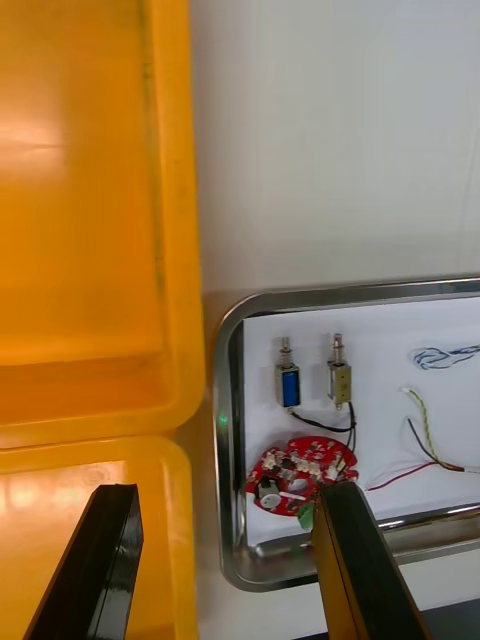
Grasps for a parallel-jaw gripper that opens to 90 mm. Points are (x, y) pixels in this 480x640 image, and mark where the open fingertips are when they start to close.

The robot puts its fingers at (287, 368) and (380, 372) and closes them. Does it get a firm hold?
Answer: No

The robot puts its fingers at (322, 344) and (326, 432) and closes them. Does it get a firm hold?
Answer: No

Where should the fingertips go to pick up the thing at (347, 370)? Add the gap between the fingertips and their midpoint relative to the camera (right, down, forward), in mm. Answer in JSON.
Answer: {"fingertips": [[313, 374], [357, 366]], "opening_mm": 36, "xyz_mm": [81, 46, 302]}

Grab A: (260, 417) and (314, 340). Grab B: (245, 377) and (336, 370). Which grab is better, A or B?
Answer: A

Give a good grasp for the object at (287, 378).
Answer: [[260, 377], [308, 370]]

